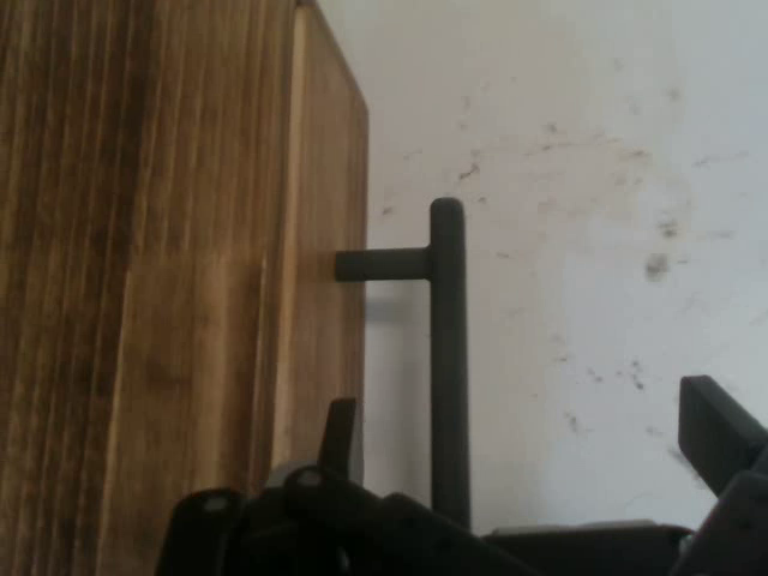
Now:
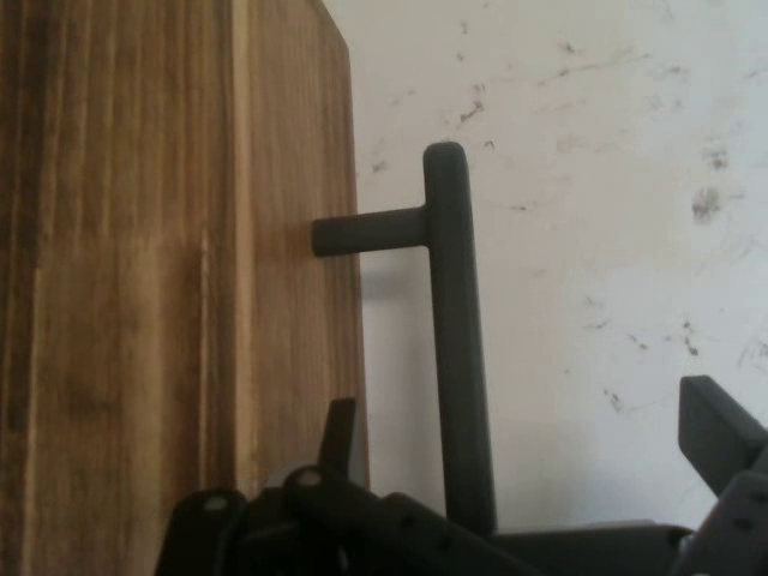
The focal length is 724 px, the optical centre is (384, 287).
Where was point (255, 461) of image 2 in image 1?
[287, 435]
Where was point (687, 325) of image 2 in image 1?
[635, 364]
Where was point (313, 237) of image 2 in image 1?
[336, 265]
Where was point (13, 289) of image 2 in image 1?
[108, 287]
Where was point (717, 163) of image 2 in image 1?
[668, 233]
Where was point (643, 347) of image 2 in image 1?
[599, 379]
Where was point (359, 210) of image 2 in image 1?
[369, 246]
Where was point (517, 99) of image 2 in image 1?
[508, 165]
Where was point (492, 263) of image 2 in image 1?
[478, 300]
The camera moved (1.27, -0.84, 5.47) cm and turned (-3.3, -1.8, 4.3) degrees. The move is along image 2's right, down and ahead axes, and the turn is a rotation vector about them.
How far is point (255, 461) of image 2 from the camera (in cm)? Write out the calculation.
Same point in image 1: (287, 435)
Lens distortion: small
With the camera's turn undone = (287, 435) rotated by (3.3, 1.8, -4.3) degrees = (321, 398)
Disparity in x = 321 - 255 = 66 px
Pixels from centre = 321 - 384 = -63 px
Depth = (focal length * move right - pixels from centre * move ahead) / disparity = (724 * 1.27 - (-63) * 5.47) / 66 = (919.48 - (-344.61)) / 66 = 1264.09 / 66 = 19.2 cm
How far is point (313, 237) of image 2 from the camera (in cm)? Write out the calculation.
Same point in image 1: (336, 265)
Lens distortion: small
With the camera's turn undone = (336, 265) rotated by (3.3, 1.8, -4.3) degrees = (356, 226)
Disparity in x = 356 - 313 = 43 px
Pixels from centre = 356 - 384 = -28 px
Depth = (focal length * move right - pixels from centre * move ahead) / disparity = (724 * 1.27 - (-28) * 5.47) / 43 = (919.48 - (-153.16)) / 43 = 1072.64 / 43 = 24.9 cm
